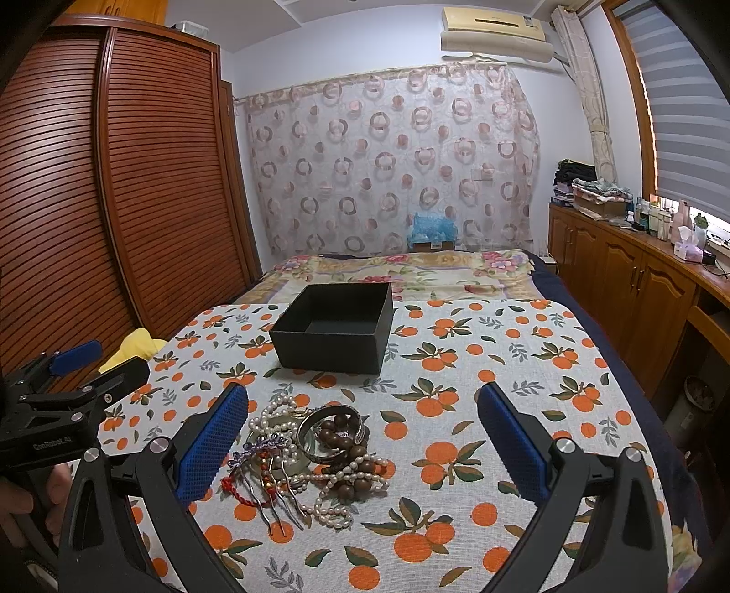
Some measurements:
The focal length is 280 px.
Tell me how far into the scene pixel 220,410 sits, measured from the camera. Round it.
In this image, the depth of pixel 220,410 is roughly 0.09 meters.
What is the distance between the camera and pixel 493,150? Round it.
From the look of it, pixel 493,150 is 1.68 meters from the camera.
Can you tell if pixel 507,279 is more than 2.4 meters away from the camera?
Nope
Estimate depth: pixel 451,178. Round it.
The depth of pixel 451,178 is 1.89 meters.
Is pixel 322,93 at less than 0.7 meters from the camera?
Nope
